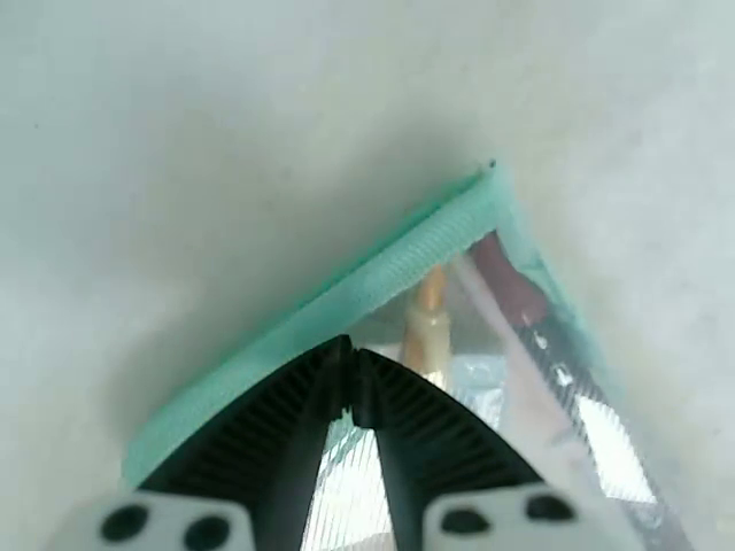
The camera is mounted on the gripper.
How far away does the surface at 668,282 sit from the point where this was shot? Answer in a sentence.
The picture puts the surface at 668,282 at a depth of 14.9 centimetres.

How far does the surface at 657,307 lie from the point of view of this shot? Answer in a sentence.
In camera coordinates, the surface at 657,307 has a depth of 15.2 centimetres.

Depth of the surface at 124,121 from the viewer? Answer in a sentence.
The camera sees the surface at 124,121 at a depth of 13.1 centimetres.

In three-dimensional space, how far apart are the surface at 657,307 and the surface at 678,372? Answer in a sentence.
Measured point to point, the surface at 657,307 and the surface at 678,372 are 2.4 centimetres apart.

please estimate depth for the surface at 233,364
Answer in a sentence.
Along the camera's viewing axis, the surface at 233,364 is 15.1 centimetres out.

